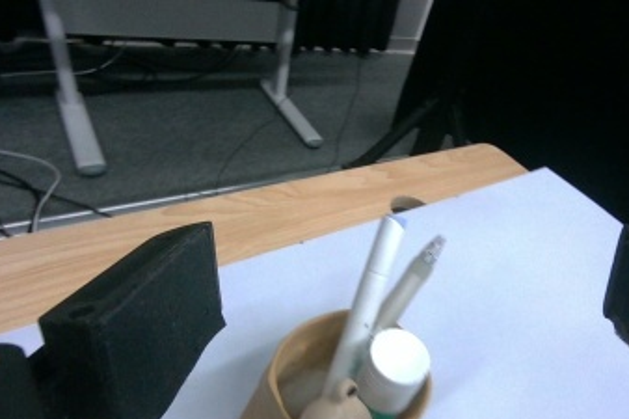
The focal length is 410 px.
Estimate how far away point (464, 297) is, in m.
0.346
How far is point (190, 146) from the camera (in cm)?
138.2
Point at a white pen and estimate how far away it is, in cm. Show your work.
Pixel: (419, 270)
Opposite edges: (377, 330), (442, 237)
Apparent size = √((442 - 377)² + (330 - 237)²) = 113 px
Real size ≈ 5.6 cm
Depth = focal length · real size / apparent size = 410 · 5.6 / 113 = 20.3 cm
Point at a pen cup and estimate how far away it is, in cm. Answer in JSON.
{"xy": [306, 349], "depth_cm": 20.2}
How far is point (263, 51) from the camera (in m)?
2.102
